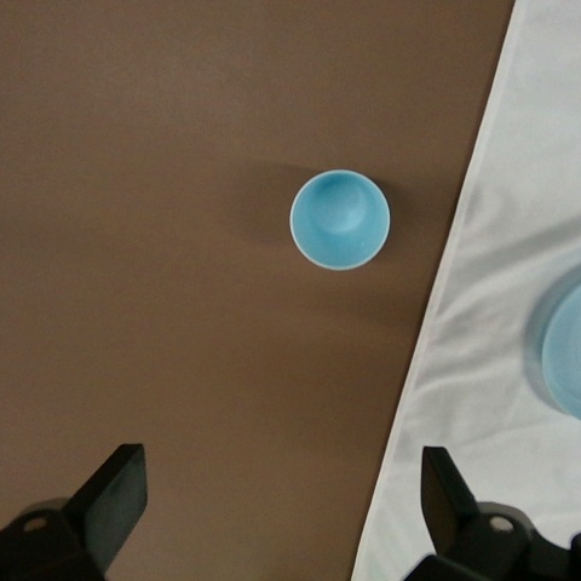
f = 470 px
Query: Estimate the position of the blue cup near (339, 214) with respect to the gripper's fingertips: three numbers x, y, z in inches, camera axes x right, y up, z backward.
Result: [1.4, 5.3, -10.1]
